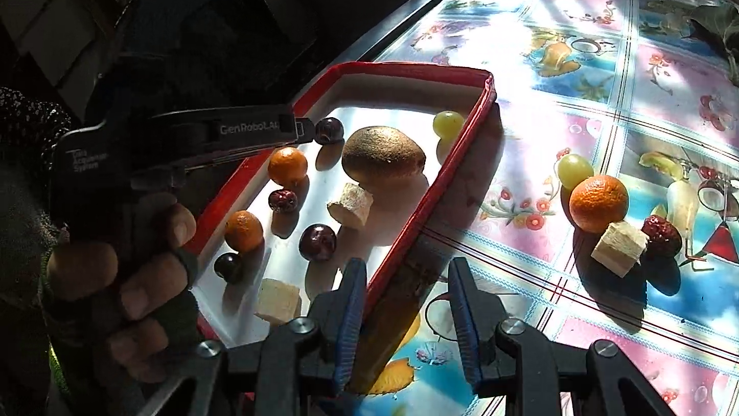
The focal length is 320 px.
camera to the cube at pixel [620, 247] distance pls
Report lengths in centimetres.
about 13.2 cm

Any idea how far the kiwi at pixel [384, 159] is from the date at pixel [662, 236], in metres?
about 0.184 m

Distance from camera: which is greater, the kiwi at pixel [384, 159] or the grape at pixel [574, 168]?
the kiwi

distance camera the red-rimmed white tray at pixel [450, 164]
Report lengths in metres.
about 0.201 m

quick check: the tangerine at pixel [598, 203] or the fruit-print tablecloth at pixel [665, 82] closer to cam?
the tangerine

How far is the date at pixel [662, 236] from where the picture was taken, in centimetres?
about 13.0 cm

